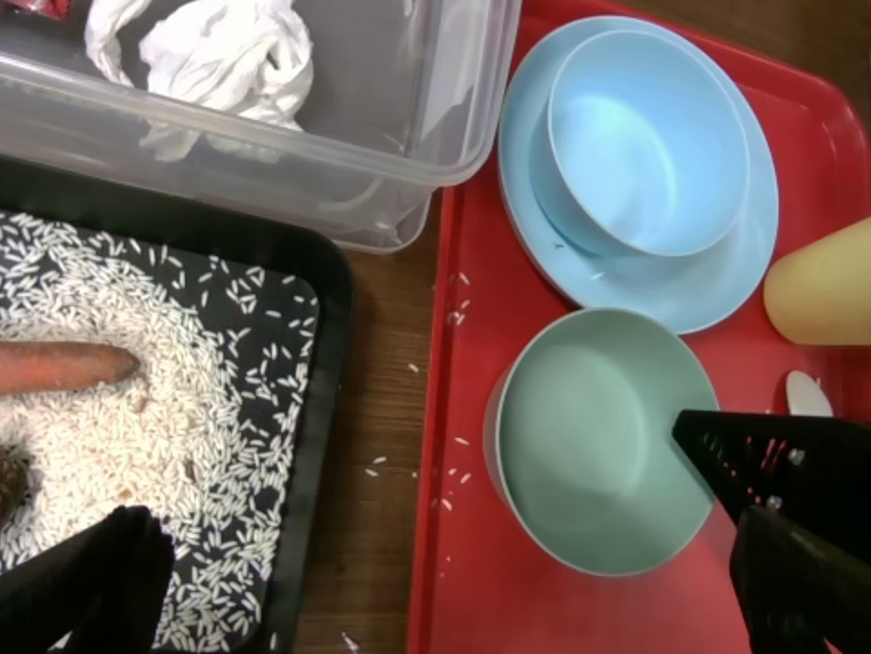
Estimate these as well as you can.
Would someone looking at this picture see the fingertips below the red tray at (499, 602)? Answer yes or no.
No

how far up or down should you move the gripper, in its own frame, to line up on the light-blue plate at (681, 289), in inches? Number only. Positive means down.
2.2

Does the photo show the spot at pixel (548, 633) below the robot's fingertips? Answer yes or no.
Yes

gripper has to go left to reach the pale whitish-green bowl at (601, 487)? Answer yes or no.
No

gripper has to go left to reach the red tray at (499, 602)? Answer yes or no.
No

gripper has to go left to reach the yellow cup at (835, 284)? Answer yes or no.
No

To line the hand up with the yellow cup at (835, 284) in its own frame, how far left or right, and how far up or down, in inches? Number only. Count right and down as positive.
(8.1, 1.7)

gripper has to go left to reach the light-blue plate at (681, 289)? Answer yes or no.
No

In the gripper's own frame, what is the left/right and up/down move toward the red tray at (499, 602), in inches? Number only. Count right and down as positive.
(1.0, 6.7)

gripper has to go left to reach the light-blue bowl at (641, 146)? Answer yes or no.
No

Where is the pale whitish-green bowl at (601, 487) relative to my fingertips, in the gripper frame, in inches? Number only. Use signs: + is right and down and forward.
(3.1, 5.4, 6.6)

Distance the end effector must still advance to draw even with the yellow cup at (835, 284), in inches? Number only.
8.6

